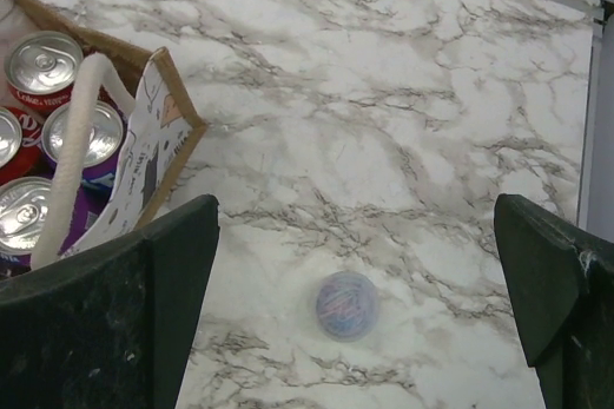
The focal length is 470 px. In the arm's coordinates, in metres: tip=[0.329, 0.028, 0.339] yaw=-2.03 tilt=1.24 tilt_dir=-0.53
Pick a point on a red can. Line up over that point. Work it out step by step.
Red can: at (20, 153)
Where the gripper would land: (302, 279)
Gap right in the picture ~ -0.209 m
Gap up in the picture ~ 0.076 m
Picture right, in the arm's axes = (cos(yaw), sin(yaw)) = (cos(-2.03), sin(-2.03)) = (-0.443, -0.896)
Picture up, in the arm's axes = (-sin(yaw), cos(yaw)) = (0.896, -0.443)
Move = gap right * picture right + gap up * picture up = -0.209 * (-0.443, -0.896) + 0.076 * (0.896, -0.443) = (0.161, 0.154) m
Goal = tip + move = (0.329, 0.028) + (0.161, 0.154) = (0.490, 0.182) m
Distance to move = sqrt(0.161**2 + 0.154**2) = 0.223 m
Lined up already (within 0.02 m)? 0.223 >= 0.02, so no
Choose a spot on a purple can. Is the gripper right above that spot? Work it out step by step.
Purple can: at (107, 131)
Where the gripper would land: (302, 279)
Gap right in the picture ~ -0.154 m
Gap up in the picture ~ 0.097 m
Picture right, in the arm's axes = (cos(yaw), sin(yaw)) = (cos(-2.03), sin(-2.03)) = (-0.443, -0.896)
Picture up, in the arm's axes = (-sin(yaw), cos(yaw)) = (0.896, -0.443)
Move = gap right * picture right + gap up * picture up = -0.154 * (-0.443, -0.896) + 0.097 * (0.896, -0.443) = (0.155, 0.095) m
Goal = tip + move = (0.329, 0.028) + (0.155, 0.095) = (0.484, 0.123) m
Distance to move = sqrt(0.155**2 + 0.095**2) = 0.182 m
Lined up (within 0.02 m)? 0.182 >= 0.02, so no
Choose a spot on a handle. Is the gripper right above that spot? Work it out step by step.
Handle: at (97, 71)
Where the gripper would land: (302, 279)
Gap right in the picture ~ -0.119 m
Gap up in the picture ~ 0.083 m
Picture right, in the arm's axes = (cos(yaw), sin(yaw)) = (cos(-2.03), sin(-2.03)) = (-0.443, -0.896)
Picture up, in the arm's axes = (-sin(yaw), cos(yaw)) = (0.896, -0.443)
Move = gap right * picture right + gap up * picture up = -0.119 * (-0.443, -0.896) + 0.083 * (0.896, -0.443) = (0.127, 0.070) m
Goal = tip + move = (0.329, 0.028) + (0.127, 0.070) = (0.456, 0.098) m
Distance to move = sqrt(0.127**2 + 0.070**2) = 0.145 m
Lined up (within 0.02 m)? 0.145 >= 0.02, so no
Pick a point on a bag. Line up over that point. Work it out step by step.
Bag: at (165, 125)
Where the gripper would land: (302, 279)
Gap right in the picture ~ -0.124 m
Gap up in the picture ~ 0.120 m
Picture right, in the arm's axes = (cos(yaw), sin(yaw)) = (cos(-2.03), sin(-2.03)) = (-0.443, -0.896)
Picture up, in the arm's axes = (-sin(yaw), cos(yaw)) = (0.896, -0.443)
Move = gap right * picture right + gap up * picture up = -0.124 * (-0.443, -0.896) + 0.120 * (0.896, -0.443) = (0.162, 0.058) m
Goal = tip + move = (0.329, 0.028) + (0.162, 0.058) = (0.491, 0.086) m
Distance to move = sqrt(0.162**2 + 0.058**2) = 0.172 m
Lined up already (within 0.02 m)? 0.172 >= 0.02, so no
